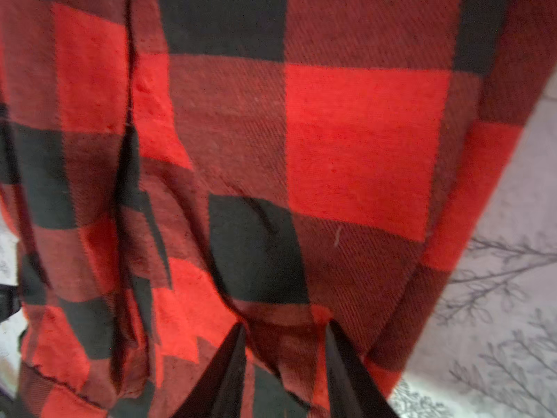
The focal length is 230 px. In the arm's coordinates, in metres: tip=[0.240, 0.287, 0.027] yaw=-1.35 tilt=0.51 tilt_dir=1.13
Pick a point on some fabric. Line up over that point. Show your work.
Fabric: pixel (248, 161)
Going straight down, the gripper lands at: (290, 325)
Error right in the image: about -0.013 m
Error up in the image: about 0.065 m
Image right, in the arm's axes = (cos(yaw), sin(yaw)) = (cos(-1.35), sin(-1.35)) = (0.219, -0.976)
Image up, in the arm's axes = (-sin(yaw), cos(yaw)) = (0.976, 0.219)
Move = error right * image right + error up * image up = -0.013 * (0.219, -0.976) + 0.065 * (0.976, 0.219) = (0.061, 0.027) m
New position = tip + move = (0.240, 0.287) + (0.061, 0.027) = (0.301, 0.314) m
Distance to move = sqrt(0.061^2 + 0.027^2) = 0.067 m
Lined up before moving (within 0.02 m)? 0.067 >= 0.02, so no
